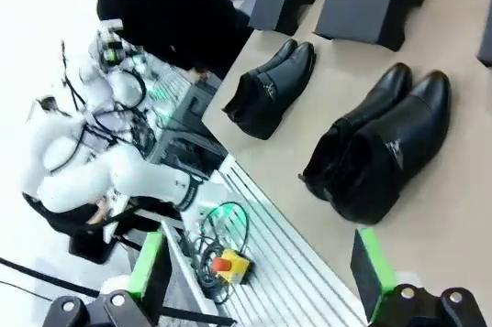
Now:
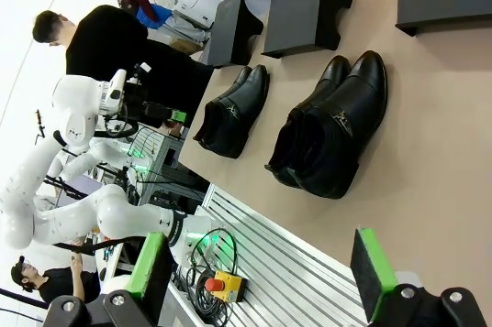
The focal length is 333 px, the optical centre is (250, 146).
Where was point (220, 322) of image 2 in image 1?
[220, 299]
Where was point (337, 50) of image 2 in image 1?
[399, 53]
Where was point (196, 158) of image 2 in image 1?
[221, 124]
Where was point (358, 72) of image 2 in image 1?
[421, 94]
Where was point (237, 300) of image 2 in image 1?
[241, 283]
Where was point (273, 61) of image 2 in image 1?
[322, 41]
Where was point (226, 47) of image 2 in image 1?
[272, 12]
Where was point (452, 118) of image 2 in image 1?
out of view
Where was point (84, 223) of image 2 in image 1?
[99, 179]
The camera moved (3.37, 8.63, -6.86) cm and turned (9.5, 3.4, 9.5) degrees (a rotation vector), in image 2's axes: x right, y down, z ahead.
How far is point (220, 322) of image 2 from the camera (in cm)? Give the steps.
In image 1: (220, 299)
Lens distortion: too large to triangulate
Depth by eye ~ 90.5 cm
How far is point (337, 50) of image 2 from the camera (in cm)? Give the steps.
In image 1: (399, 53)
Lens distortion: too large to triangulate
Depth by eye ~ 68.8 cm
